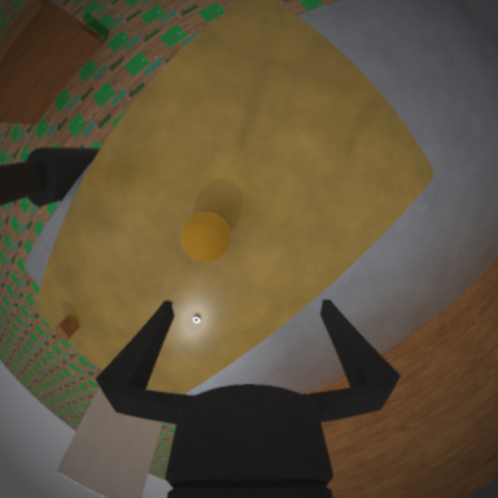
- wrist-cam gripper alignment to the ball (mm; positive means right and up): -41, +30
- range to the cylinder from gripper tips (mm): 365
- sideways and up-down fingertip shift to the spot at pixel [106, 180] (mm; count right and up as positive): -184, +93
